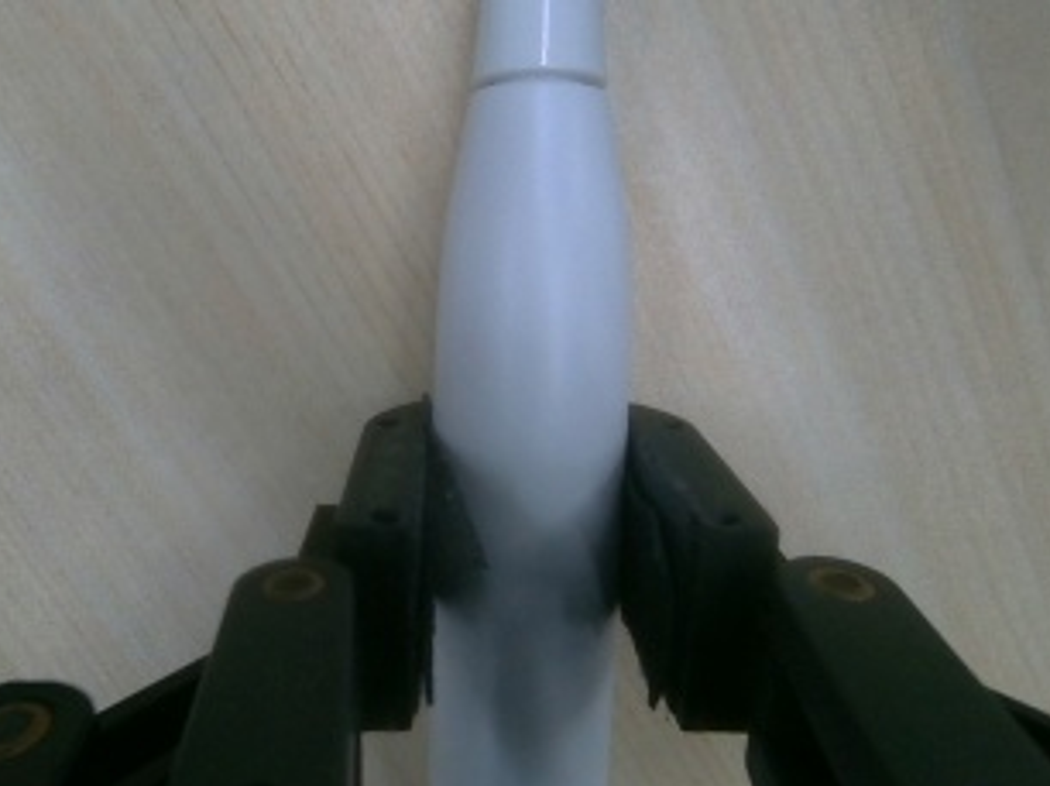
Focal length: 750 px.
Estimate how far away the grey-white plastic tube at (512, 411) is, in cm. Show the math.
True size ≈ 2.2 cm
Opposite edges: (433, 409), (625, 415)
Size in the image = sqrt((625 - 433)^2 + (415 - 409)^2) = 192 px
Distance = focal length * true size / size in the image = 750 * 2.2 / 192 = 8.6 cm
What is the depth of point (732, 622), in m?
0.075
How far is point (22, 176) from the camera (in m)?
0.102
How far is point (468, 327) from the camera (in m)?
0.084
